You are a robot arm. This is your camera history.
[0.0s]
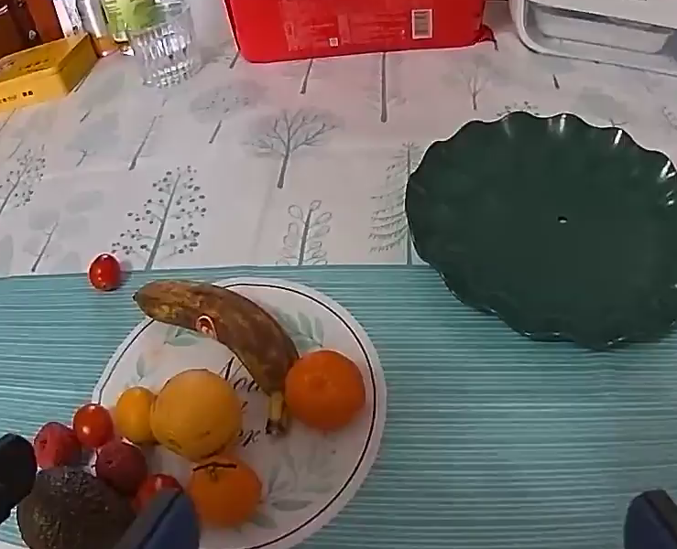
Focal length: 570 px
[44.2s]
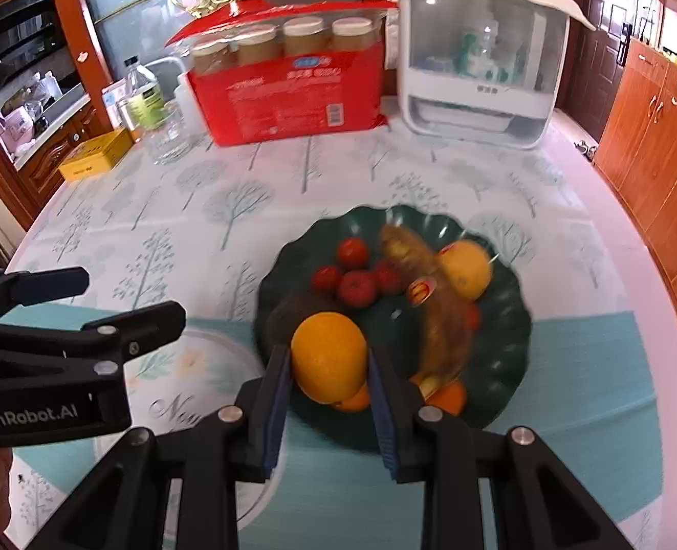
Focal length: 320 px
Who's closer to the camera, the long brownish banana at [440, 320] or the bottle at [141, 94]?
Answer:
long brownish banana
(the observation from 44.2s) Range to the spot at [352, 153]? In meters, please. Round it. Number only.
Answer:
0.43
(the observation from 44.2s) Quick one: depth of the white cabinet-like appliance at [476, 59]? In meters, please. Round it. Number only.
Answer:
0.34
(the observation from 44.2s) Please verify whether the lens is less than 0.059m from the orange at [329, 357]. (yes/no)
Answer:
No
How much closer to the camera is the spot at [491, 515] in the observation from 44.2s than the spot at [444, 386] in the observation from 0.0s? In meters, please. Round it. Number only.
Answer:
0.17
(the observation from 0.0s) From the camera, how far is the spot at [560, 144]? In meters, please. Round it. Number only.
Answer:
0.45
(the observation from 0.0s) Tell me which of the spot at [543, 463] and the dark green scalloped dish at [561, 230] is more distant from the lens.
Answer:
dark green scalloped dish at [561, 230]
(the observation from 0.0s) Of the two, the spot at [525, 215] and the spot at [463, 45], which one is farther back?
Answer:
spot at [463, 45]
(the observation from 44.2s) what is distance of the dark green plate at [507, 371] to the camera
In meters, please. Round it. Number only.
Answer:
0.22
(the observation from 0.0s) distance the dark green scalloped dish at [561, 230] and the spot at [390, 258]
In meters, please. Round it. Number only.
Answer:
0.13
